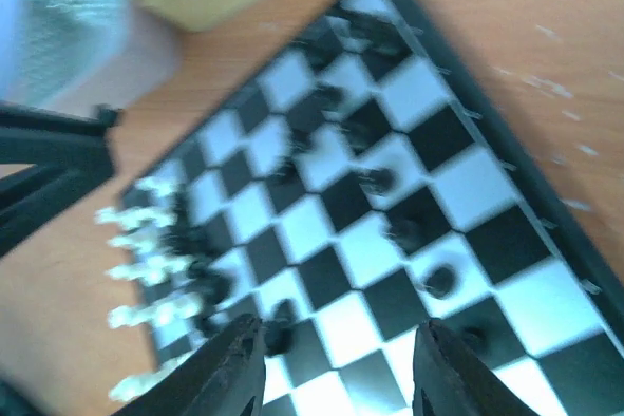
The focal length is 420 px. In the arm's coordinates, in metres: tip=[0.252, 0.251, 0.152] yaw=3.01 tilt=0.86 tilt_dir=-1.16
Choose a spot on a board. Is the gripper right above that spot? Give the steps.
Board: pixel (470, 189)
Where the gripper would land: (476, 306)
Offset right in the picture ≈ 0.002 m
Offset up in the picture ≈ 0.056 m
Picture right, in the arm's axes = (cos(yaw), sin(yaw)) = (cos(3.01), sin(3.01)) = (-0.991, 0.131)
Picture up, in the arm's axes = (-sin(yaw), cos(yaw)) = (-0.131, -0.991)
Move = offset right * picture right + offset up * picture up = 0.002 * (-0.991, 0.131) + 0.056 * (-0.131, -0.991) = (-0.009, -0.055) m
Target = tip + move = (0.252, 0.251) + (-0.009, -0.055) = (0.243, 0.196) m
Distance to move = sqrt((-0.009)^2 + (-0.055)^2) = 0.056 m
Lined up (within 0.02 m)? 0.056 >= 0.02, so no
